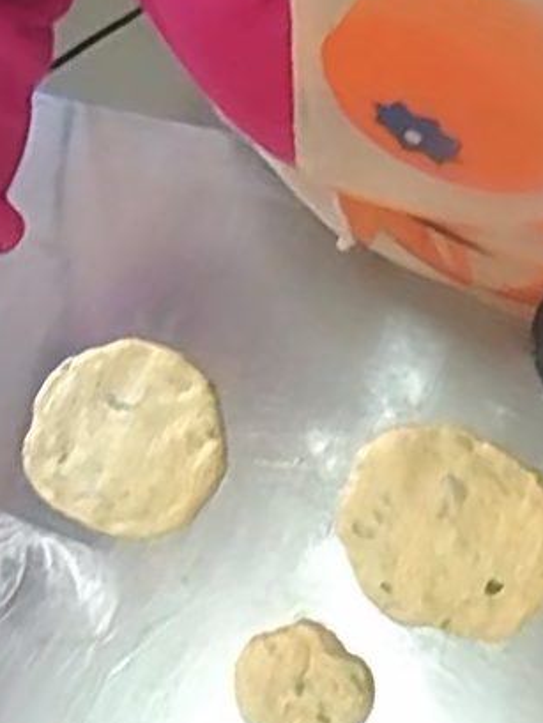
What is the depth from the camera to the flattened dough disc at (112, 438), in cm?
54.2
